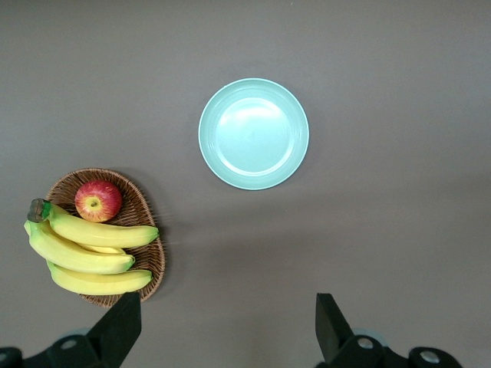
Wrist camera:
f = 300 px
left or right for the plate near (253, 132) right
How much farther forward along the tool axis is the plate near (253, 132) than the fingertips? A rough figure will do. ~40 centimetres
